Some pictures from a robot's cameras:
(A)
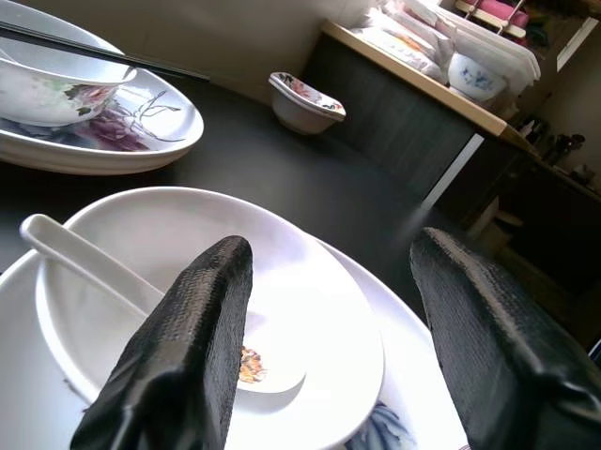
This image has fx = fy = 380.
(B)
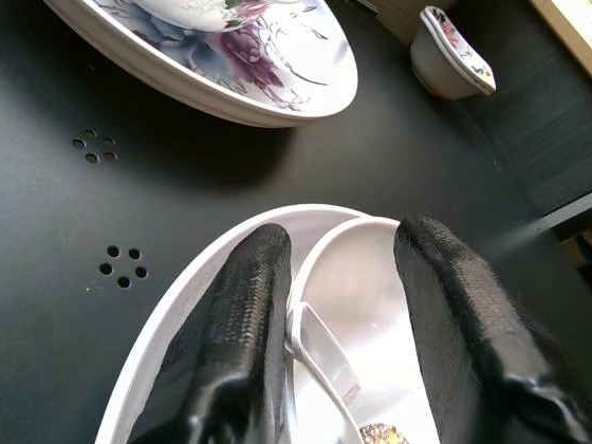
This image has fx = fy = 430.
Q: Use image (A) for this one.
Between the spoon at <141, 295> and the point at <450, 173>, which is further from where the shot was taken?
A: the point at <450, 173>
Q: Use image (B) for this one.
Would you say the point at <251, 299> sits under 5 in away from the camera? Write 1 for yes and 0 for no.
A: 1
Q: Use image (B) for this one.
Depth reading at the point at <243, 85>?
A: about 9.3 in
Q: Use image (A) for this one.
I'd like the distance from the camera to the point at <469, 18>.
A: about 39.4 in
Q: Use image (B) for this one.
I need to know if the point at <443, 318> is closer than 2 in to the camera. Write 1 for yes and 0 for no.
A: 0
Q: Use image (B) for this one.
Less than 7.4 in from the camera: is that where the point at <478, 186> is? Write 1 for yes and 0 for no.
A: 0
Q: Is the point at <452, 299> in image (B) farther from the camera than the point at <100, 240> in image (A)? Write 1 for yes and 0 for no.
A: 0
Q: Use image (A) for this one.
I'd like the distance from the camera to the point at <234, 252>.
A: about 3.5 in
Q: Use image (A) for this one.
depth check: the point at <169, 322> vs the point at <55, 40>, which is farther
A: the point at <55, 40>
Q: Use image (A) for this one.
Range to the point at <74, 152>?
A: about 8.2 in
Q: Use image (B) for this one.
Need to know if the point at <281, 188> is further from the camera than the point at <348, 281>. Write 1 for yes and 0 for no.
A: 1
